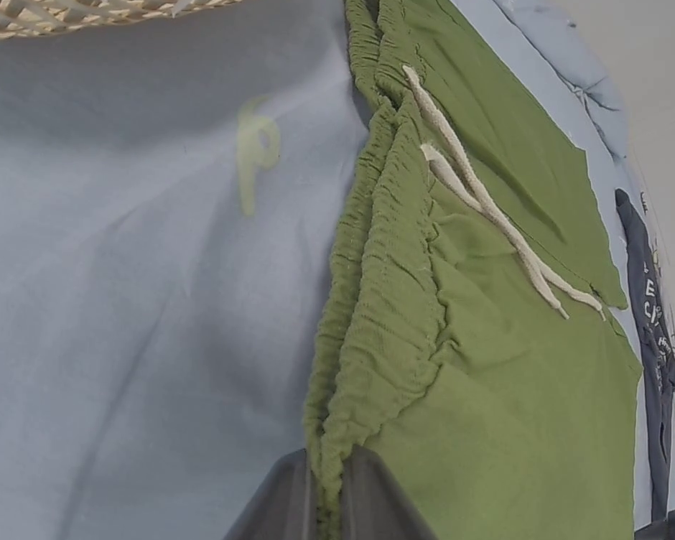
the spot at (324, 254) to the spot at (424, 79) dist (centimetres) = 13.0
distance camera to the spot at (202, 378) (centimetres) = 10.8
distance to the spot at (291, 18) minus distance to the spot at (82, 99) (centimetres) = 7.6
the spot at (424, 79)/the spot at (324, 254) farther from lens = spot at (424, 79)
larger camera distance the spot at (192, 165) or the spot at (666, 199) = spot at (666, 199)
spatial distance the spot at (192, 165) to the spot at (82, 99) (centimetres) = 4.6
